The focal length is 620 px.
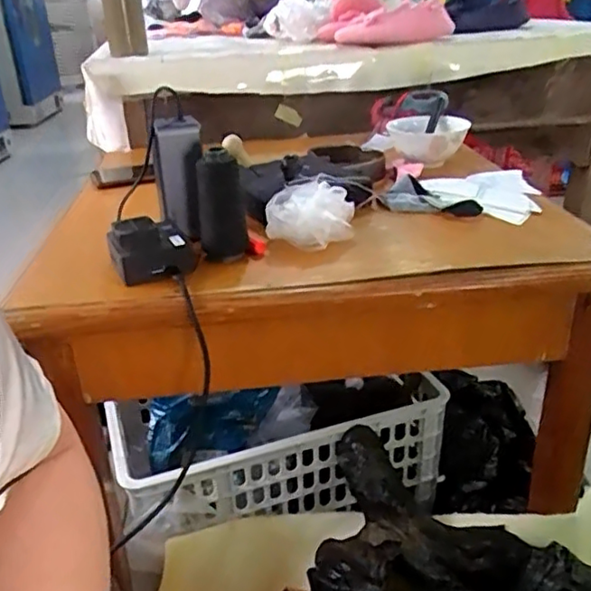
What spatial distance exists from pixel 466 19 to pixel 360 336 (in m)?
1.154

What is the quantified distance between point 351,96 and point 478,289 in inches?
26.16

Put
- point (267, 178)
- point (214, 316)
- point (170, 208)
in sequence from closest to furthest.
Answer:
1. point (214, 316)
2. point (170, 208)
3. point (267, 178)

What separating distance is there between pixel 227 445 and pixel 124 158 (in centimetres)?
54.8

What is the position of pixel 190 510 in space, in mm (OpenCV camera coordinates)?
(-140, 284, 823)

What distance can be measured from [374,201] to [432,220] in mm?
88

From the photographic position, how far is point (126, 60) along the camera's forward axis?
1.118m

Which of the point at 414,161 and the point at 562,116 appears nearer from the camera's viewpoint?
the point at 414,161

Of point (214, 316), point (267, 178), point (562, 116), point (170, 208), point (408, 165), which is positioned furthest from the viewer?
point (562, 116)

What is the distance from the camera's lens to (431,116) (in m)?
0.973

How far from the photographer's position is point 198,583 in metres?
0.795

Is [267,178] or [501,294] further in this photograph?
[267,178]

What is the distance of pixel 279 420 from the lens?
0.930 meters

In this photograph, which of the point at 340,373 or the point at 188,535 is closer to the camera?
the point at 340,373

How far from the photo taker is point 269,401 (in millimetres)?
900

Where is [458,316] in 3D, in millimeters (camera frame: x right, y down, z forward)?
(157, 20, 598)

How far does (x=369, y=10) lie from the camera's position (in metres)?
1.167

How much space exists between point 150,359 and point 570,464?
489 mm

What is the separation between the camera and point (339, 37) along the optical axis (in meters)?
1.233

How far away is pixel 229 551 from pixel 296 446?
16.3cm

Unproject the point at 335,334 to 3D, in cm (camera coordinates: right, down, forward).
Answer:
(3.9, 3.8, 59.9)

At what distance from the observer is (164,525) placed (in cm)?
78.9

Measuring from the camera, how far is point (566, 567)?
26.83 inches
